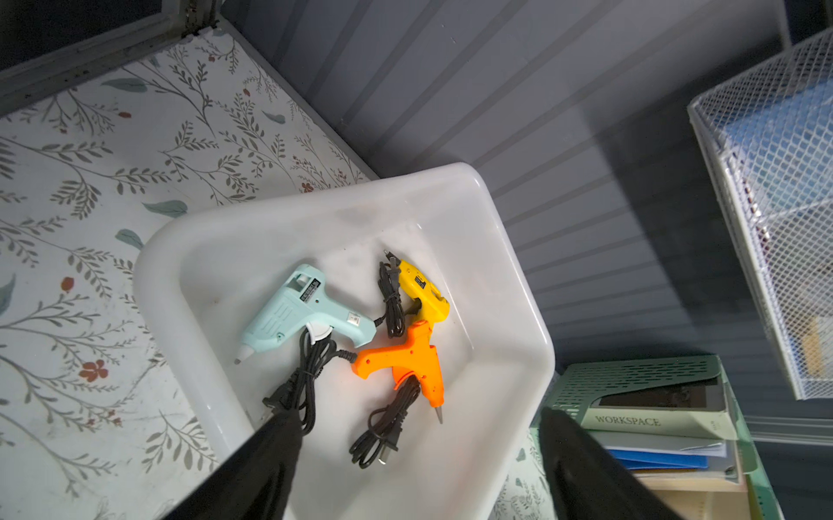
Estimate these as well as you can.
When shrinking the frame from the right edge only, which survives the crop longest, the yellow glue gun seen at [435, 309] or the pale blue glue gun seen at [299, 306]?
The pale blue glue gun

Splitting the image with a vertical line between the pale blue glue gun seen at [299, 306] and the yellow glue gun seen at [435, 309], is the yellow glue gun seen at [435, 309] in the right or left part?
Right

